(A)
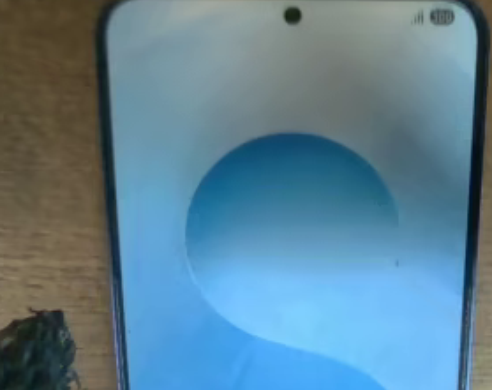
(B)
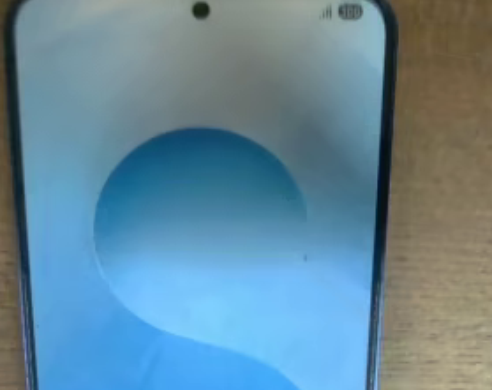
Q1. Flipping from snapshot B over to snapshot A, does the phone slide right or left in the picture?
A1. right

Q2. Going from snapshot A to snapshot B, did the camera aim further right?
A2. yes

